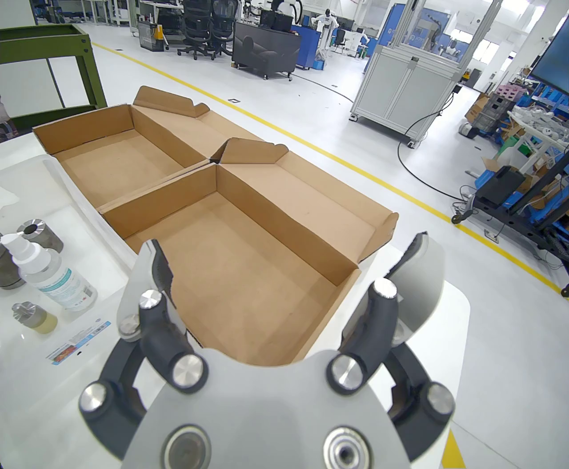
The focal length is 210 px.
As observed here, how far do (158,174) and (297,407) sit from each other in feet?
1.68

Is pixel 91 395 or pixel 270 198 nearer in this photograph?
pixel 91 395

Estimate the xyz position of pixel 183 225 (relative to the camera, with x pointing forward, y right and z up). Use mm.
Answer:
(386, -172, 1)

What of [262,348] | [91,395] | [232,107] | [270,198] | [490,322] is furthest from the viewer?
[232,107]

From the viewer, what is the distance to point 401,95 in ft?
7.66

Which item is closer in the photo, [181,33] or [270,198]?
[270,198]

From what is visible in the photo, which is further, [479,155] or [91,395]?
[479,155]

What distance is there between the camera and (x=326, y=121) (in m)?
2.56

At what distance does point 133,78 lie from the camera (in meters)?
2.36

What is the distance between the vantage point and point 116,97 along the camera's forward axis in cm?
194.6

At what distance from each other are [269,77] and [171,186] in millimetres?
3862

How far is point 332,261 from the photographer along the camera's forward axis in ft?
1.12

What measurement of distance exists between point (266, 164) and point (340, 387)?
0.53 metres

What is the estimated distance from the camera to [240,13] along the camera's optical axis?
3071mm

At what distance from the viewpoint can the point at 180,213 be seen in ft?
1.31

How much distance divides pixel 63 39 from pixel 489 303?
2208 millimetres

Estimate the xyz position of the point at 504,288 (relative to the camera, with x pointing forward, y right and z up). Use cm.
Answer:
(126.2, 147.5, -40.5)

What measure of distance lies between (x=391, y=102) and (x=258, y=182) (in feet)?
9.26

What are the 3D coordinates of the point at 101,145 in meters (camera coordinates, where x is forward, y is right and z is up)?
(0.487, -0.423, 0.193)

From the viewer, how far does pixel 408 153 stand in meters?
2.40

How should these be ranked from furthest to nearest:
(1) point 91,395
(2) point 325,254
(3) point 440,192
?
(3) point 440,192, (2) point 325,254, (1) point 91,395

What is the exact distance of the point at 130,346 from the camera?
7.6 centimetres

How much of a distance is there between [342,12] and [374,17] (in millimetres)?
880
